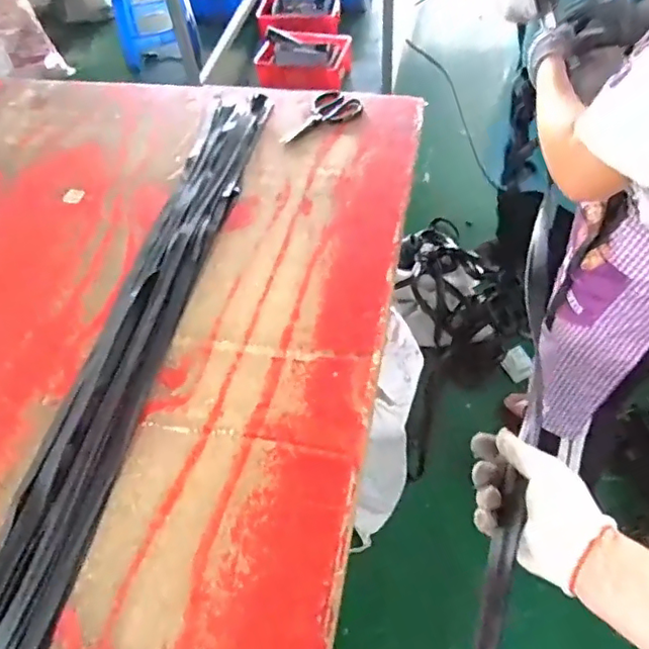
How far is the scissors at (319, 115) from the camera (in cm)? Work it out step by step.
Edge pixels: (281, 139), (363, 107)
Actual size across the line of sight: about 20.8 cm
Size in pixels = sqrt((363 - 281)^2 + (139 - 107)^2) = 88 px
Focal length: about 590 px
Distance = focal length * actual size / size in pixels = 590 * 20.8 / 88 = 139.5 cm
